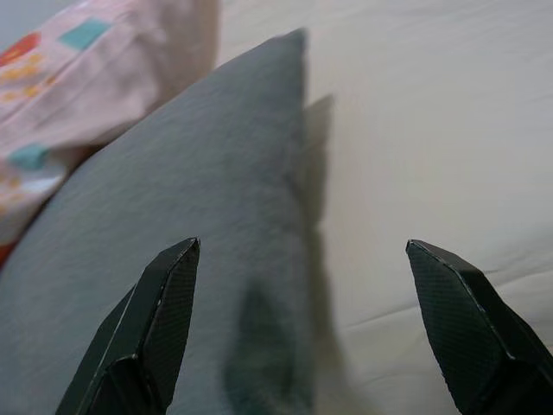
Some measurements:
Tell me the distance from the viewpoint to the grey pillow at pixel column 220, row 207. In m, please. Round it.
0.17

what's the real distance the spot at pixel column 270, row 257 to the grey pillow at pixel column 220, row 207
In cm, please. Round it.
3

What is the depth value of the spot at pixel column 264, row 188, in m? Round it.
0.19

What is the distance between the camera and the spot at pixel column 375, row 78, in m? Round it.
0.35

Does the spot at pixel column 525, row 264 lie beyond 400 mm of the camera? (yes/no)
No.

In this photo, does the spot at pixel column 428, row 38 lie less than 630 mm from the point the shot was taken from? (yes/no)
Yes.

